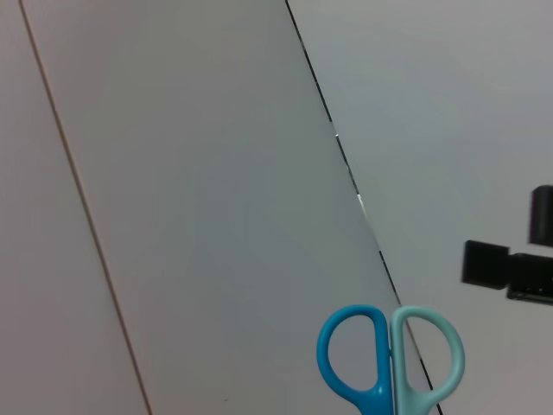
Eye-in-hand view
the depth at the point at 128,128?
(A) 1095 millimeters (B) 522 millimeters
B
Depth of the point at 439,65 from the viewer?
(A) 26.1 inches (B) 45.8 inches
A
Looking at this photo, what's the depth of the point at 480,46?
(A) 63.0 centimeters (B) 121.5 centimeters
A
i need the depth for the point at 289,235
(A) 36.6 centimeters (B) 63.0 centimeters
B
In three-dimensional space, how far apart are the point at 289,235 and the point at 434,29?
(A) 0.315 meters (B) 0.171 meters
A
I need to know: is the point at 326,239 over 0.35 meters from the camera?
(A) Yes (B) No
A
